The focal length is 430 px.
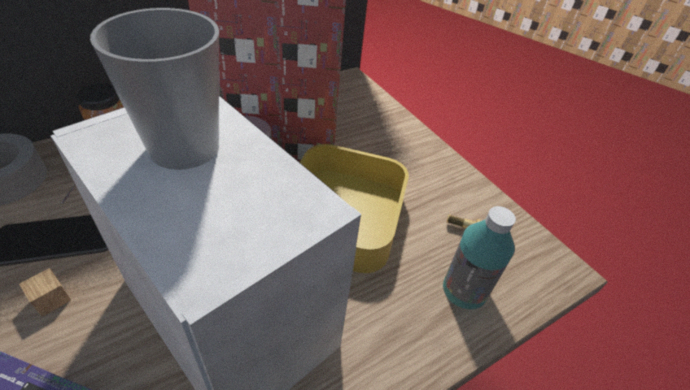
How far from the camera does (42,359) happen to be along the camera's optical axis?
1.571 ft

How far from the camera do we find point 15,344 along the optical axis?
19.21 inches

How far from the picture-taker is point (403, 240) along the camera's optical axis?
64.4 cm

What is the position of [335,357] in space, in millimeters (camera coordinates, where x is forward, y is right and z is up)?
(507, -11, -194)

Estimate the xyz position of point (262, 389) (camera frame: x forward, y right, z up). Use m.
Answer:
(0.421, -0.082, -0.193)

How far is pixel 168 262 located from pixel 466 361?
379 millimetres

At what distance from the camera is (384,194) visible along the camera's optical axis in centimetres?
70.6

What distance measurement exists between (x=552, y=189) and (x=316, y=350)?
5.297 feet

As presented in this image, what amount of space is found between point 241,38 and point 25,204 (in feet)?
1.340

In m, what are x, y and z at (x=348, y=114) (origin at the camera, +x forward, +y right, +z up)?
(0.867, 0.007, 0.163)

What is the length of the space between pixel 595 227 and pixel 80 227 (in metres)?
1.706

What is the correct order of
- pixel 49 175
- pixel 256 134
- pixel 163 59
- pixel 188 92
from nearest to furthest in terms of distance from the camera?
pixel 163 59 < pixel 188 92 < pixel 256 134 < pixel 49 175

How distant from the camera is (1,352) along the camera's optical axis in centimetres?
46.1

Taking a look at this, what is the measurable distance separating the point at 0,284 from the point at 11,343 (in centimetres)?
9.3

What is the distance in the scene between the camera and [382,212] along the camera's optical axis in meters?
0.677

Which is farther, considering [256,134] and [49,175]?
[49,175]

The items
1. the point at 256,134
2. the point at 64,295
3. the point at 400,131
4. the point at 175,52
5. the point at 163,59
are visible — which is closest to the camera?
the point at 163,59

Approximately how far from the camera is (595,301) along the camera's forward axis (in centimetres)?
141.0

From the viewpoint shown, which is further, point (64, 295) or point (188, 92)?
point (64, 295)

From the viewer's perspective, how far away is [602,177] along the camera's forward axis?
1.874 meters

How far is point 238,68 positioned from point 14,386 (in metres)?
0.461

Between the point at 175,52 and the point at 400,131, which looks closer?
the point at 175,52

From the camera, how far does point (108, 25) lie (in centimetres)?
32.3
